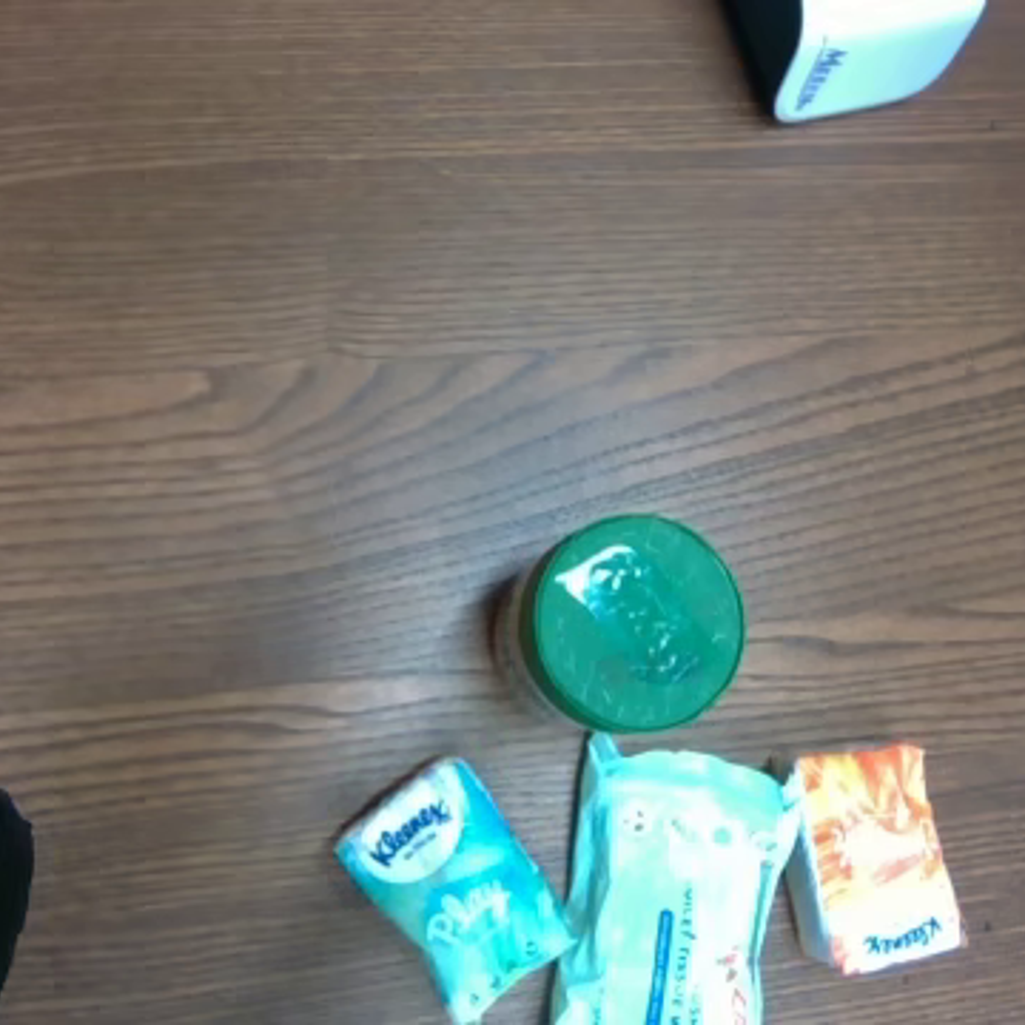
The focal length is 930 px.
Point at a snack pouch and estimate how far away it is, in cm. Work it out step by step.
Pixel: (684, 844)
Opposite edges: (572, 878), (770, 903)
Apparent size = sqrt((770 - 572)^2 + (903 - 878)^2) = 200 px
Real size ≈ 6.8 cm
Distance = focal length * real size / apparent size = 930 * 6.8 / 200 = 31.6 cm
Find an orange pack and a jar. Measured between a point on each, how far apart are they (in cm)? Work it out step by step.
Orange pack: pixel (872, 901), depth ≈ 32.4 cm
Jar: pixel (619, 616), depth ≈ 27.3 cm
Offset across the image ≈ 14.3 cm
Depth offset = 32.4 - 27.3 = 5.1 cm
Total distance = sqrt(offset across the image^2 + depth offset^2) = sqrt(14.3^2 + 5.1^2) = 15.2 cm
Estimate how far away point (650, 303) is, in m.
0.388
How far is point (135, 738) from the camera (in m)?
0.326
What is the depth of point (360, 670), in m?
0.341
